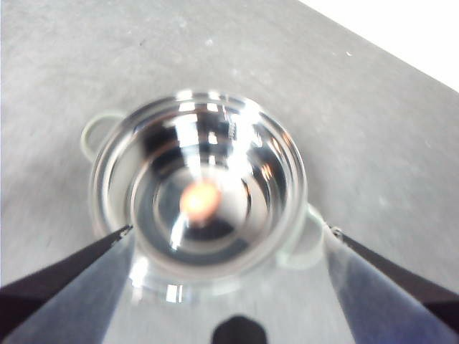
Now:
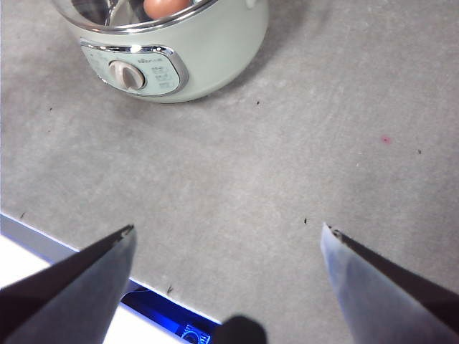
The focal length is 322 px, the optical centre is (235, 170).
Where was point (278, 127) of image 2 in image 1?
out of view
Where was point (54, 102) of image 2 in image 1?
[54, 236]
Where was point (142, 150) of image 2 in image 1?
[131, 330]
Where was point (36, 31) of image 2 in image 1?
[52, 132]
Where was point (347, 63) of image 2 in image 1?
hidden
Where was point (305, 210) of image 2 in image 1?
out of view
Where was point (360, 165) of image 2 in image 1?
out of view
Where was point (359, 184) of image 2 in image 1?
out of view
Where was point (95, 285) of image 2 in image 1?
on the gripper
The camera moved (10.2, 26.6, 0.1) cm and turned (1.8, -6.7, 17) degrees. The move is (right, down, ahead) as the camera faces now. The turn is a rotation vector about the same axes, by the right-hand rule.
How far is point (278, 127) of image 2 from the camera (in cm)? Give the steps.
Match in image 1: out of view, so can't triangulate
Estimated depth ≈ 39.8 cm
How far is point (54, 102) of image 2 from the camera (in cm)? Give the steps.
Match in image 1: (54, 236)
Lens distortion: small
Corrected for the turn = (54, 236) rotated by (-1.8, 6.7, -17) degrees = (126, 285)
Parallax in y = 285 - 102 = 183 px
Pixels from centre = 285 - 170 = 115 px
Depth = (focal length * move down - pixels from centre * move ahead) / parallax = (322 * 26.6 - 115 * 0.1) / 183 = (8565.2 - 11.5) / 183 = 8553.7 / 183 = 46.7 cm
